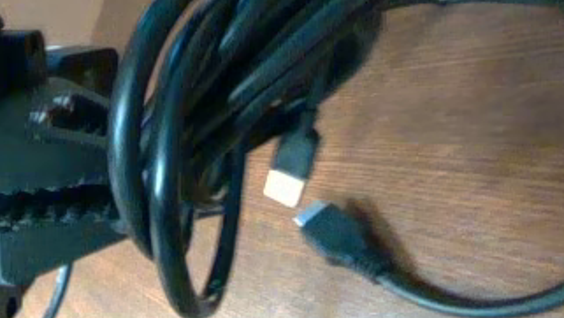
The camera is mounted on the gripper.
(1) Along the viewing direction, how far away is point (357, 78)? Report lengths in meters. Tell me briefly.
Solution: Looks like 0.287 metres.
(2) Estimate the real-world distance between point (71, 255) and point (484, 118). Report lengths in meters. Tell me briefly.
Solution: Just about 0.152 metres.
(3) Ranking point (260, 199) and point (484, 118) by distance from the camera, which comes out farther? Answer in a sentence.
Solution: Point (260, 199) is further away.
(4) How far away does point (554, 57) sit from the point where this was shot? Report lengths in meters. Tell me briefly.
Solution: Estimated at 0.205 metres.
